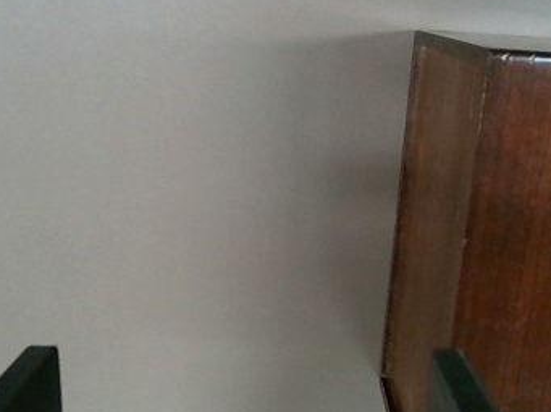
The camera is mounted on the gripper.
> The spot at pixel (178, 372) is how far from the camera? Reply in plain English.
The spot at pixel (178, 372) is at a depth of 0.652 m.
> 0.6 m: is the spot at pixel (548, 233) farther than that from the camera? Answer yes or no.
no
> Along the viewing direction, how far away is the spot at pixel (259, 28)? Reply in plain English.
From the look of it, the spot at pixel (259, 28) is 0.544 m from the camera.
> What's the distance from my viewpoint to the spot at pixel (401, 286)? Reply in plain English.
From the viewpoint of this photo, the spot at pixel (401, 286) is 0.557 m away.
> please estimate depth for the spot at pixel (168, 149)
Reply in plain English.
The camera's distance to the spot at pixel (168, 149) comes out to 0.581 m.
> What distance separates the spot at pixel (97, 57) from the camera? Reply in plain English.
The spot at pixel (97, 57) is at a depth of 0.556 m.
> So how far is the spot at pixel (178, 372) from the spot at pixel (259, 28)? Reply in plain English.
The spot at pixel (178, 372) and the spot at pixel (259, 28) sit about 0.352 m from each other.
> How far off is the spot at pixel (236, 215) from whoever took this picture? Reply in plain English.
In camera coordinates, the spot at pixel (236, 215) has a depth of 0.599 m.
